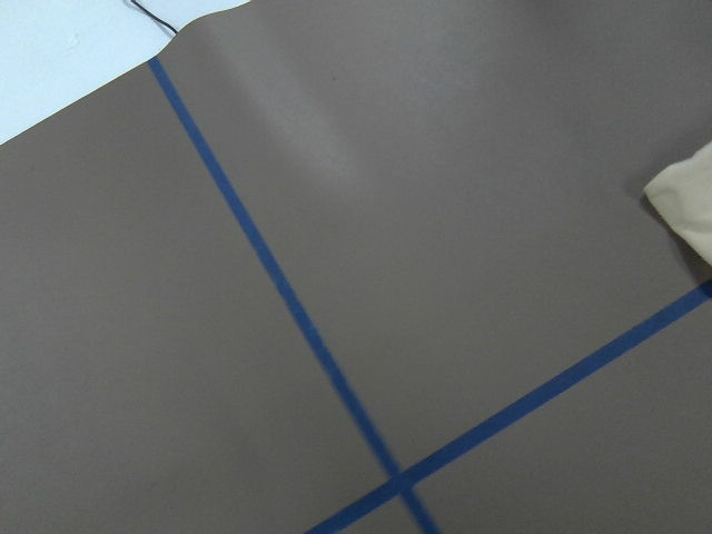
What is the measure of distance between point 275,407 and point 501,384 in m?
0.148

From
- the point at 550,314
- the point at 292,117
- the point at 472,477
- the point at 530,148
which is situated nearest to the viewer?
the point at 472,477

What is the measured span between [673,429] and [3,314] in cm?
47.4

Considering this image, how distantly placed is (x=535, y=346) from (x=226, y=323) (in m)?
0.211

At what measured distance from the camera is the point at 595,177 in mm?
361

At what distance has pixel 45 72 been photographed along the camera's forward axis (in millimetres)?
606

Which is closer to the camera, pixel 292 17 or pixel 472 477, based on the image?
pixel 472 477

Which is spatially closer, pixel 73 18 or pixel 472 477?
pixel 472 477

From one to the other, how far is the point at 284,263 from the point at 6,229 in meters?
0.239

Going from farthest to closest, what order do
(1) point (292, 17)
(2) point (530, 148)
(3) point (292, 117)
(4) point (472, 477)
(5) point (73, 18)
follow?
(5) point (73, 18) > (1) point (292, 17) > (3) point (292, 117) > (2) point (530, 148) > (4) point (472, 477)

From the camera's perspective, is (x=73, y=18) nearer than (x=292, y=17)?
No

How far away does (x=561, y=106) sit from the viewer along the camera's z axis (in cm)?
38.2

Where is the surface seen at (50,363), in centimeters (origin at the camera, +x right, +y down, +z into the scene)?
(-22.5, 6.8, 37.9)

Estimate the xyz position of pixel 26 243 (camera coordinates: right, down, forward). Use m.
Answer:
(-0.265, -0.022, 0.414)

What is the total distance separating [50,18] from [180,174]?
39.9cm

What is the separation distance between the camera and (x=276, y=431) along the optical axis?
1.118 ft

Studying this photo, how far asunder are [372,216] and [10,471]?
0.312 m

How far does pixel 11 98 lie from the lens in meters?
0.602

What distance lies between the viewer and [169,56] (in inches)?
17.63

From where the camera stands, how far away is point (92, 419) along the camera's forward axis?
36.2cm

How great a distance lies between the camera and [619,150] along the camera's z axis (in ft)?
1.197

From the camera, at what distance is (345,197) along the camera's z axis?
0.384 m

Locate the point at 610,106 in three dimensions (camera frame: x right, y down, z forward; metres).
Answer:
(0.185, -0.119, 0.376)
